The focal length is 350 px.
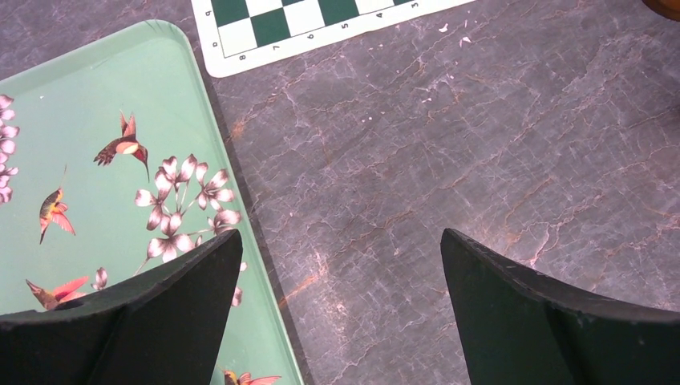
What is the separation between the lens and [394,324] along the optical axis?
0.316m

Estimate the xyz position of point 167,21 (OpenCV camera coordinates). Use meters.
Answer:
(-0.194, -0.189, 0.375)

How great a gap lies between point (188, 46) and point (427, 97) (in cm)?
24.7

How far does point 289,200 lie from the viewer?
33.9cm

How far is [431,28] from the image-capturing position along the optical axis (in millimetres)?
348

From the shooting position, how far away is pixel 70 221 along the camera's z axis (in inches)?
13.88

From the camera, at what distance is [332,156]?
1.118 ft

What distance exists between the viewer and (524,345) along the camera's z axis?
0.266 ft

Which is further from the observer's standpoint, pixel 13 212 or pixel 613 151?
pixel 13 212

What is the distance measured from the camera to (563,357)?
6.7 centimetres

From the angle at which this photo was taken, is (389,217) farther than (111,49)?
No

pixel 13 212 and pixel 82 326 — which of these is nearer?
pixel 82 326

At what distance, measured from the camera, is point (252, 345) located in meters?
0.321

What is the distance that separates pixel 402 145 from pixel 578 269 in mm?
193

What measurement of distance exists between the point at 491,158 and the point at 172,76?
33.4 centimetres

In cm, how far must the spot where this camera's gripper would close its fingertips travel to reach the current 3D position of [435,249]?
19.5

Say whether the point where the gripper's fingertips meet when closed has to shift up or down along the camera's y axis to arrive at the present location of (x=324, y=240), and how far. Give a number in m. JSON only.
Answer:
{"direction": "down", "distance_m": 0.026}

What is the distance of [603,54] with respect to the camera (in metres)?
0.330

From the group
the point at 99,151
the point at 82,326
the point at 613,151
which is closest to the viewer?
the point at 82,326

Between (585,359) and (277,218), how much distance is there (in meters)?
0.298

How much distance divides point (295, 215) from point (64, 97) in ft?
0.939

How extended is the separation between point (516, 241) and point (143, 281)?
1.010ft

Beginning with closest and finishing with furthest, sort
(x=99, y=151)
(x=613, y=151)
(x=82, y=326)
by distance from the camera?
(x=82, y=326) < (x=613, y=151) < (x=99, y=151)

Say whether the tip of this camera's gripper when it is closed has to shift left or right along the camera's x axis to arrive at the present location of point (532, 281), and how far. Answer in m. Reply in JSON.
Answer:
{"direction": "right", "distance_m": 0.049}

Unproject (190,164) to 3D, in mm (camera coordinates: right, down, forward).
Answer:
(-156, -30, 348)

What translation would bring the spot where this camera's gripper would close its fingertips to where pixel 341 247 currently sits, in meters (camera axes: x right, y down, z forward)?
(-0.002, 0.032, 0.180)

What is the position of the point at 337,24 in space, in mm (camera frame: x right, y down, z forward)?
(-8, -175, 357)
